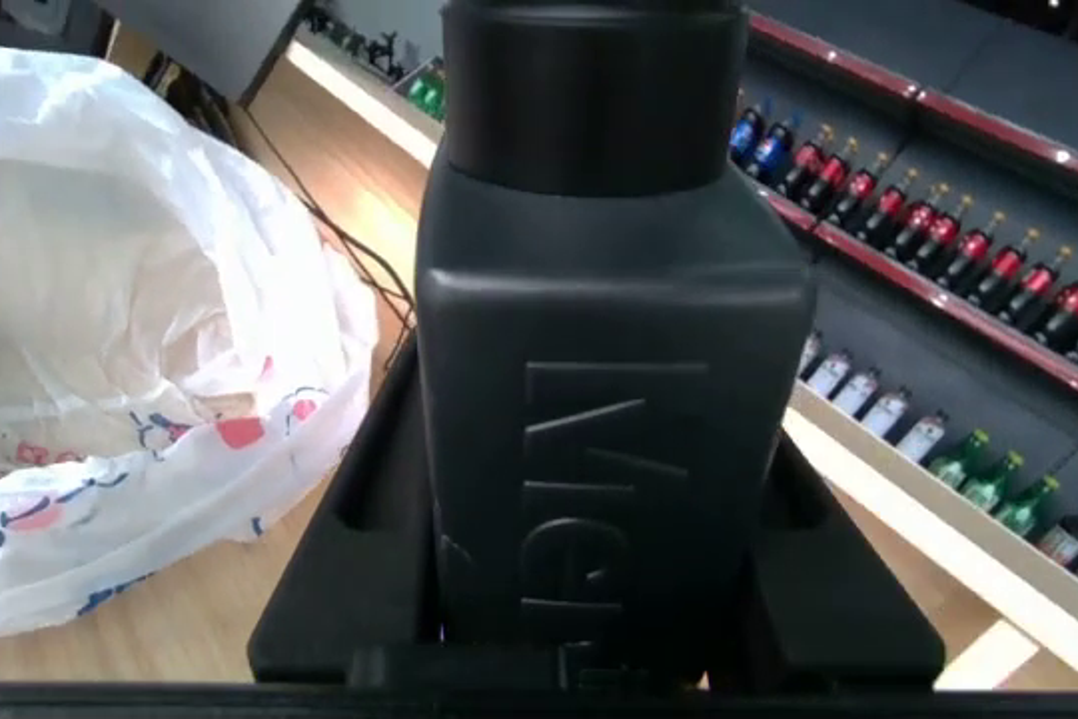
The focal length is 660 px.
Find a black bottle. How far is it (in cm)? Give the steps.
Location: (613, 268)
Edges: (420, 340), (803, 340)
Span in the image = 803 - 420 = 383 px
Physical span ≈ 3.5 cm
Distance from the camera = focal length · physical span / span in the image = 660 · 3.5 / 383 = 6.0 cm
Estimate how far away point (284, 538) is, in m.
0.335
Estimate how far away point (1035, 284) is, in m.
1.518
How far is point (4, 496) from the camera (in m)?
0.186
